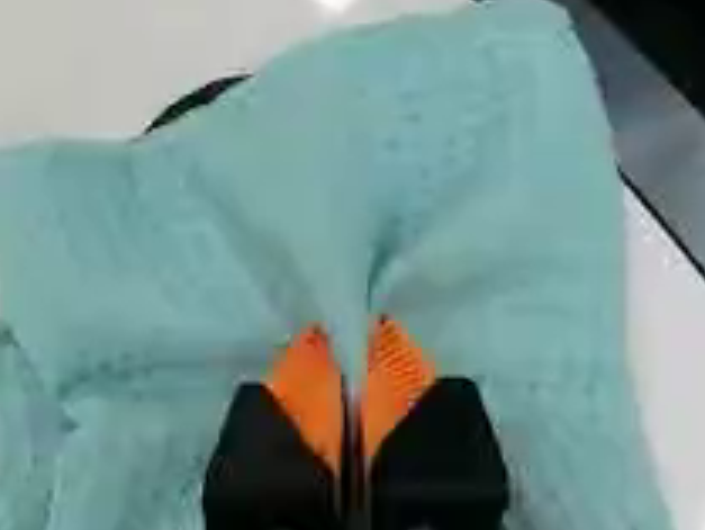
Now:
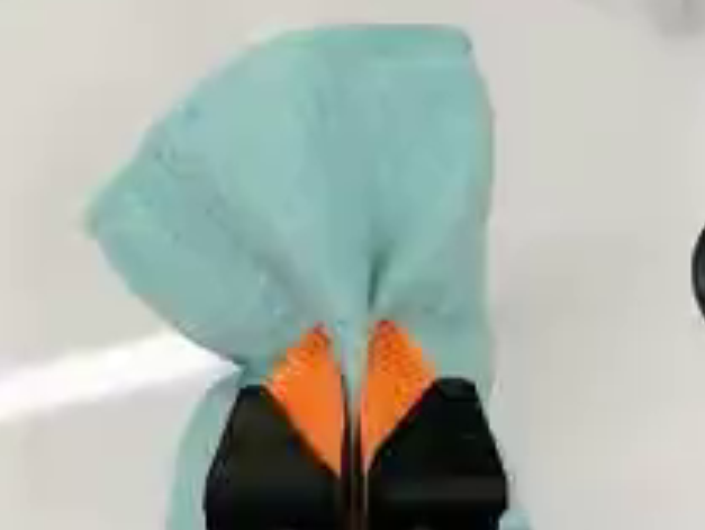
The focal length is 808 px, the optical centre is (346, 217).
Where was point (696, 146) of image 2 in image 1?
[106, 34]
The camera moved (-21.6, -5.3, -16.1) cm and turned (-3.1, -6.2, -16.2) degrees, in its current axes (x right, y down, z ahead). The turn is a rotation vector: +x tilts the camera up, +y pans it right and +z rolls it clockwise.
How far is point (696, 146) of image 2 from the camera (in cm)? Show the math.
Match in image 1: (106, 34)
Lens distortion: small
With the camera's turn undone = (106, 34) rotated by (3.1, 6.2, 16.2) degrees = (260, -55)
Shift in x = 260 - 696 = -436 px
Pixels from centre = 260 - 346 = -86 px
Depth = (focal length * move right - pixels from centre * move ahead) / shift = (808 * (-21.6) - (-86) * (-16.1)) / (-436) = (-17452.8 - 1384.6) / (-436) = -18837.4 / (-436) = 43.2 cm
